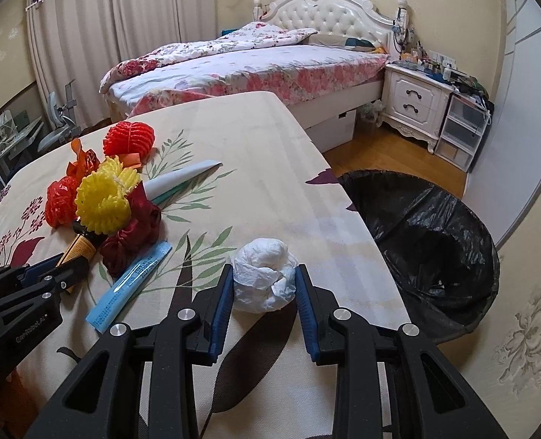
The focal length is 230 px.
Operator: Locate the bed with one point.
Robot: (250, 67)
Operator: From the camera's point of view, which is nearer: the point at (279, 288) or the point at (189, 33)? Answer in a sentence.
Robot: Of the point at (279, 288) and the point at (189, 33), the shallower in depth is the point at (279, 288).
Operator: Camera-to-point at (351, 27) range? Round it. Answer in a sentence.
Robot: Judging by eye, the point at (351, 27) is 146 cm from the camera.
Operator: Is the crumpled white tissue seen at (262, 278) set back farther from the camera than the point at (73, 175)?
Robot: Nope.
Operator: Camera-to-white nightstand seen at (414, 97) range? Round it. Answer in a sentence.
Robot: The estimated depth of the white nightstand seen at (414, 97) from the camera is 126 cm.
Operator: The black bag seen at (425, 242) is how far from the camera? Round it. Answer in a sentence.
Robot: The camera depth at the black bag seen at (425, 242) is 30 cm.
